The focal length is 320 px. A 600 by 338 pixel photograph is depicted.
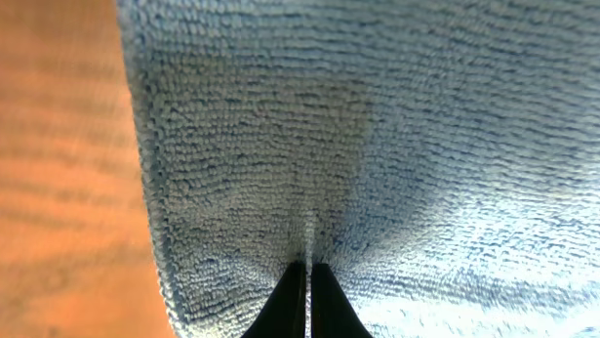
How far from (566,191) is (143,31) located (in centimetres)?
10.5

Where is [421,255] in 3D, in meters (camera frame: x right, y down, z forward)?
(0.036, 0.025, 0.092)

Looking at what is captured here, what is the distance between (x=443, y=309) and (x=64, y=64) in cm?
12.3

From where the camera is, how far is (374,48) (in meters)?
0.06

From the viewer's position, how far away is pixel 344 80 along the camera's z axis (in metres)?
0.07

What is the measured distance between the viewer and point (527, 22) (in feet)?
0.19

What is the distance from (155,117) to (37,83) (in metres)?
0.02

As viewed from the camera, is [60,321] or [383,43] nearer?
[383,43]

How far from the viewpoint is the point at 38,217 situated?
0.08 meters

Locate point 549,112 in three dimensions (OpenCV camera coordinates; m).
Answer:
(0.056, -0.013, 0.069)

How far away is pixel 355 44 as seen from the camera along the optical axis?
2.42 inches

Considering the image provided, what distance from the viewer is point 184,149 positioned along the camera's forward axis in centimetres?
7.0

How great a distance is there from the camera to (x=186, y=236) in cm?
8.2

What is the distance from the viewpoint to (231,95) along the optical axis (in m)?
0.07

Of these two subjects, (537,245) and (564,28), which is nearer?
(564,28)

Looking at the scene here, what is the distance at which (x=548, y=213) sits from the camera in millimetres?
84

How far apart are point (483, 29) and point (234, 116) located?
0.05 m

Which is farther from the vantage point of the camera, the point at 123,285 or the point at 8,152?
the point at 123,285

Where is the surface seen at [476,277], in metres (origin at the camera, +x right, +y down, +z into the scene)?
(0.055, 0.034, 0.097)

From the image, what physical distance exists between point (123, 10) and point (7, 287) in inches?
3.52

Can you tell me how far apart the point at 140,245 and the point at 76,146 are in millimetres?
31
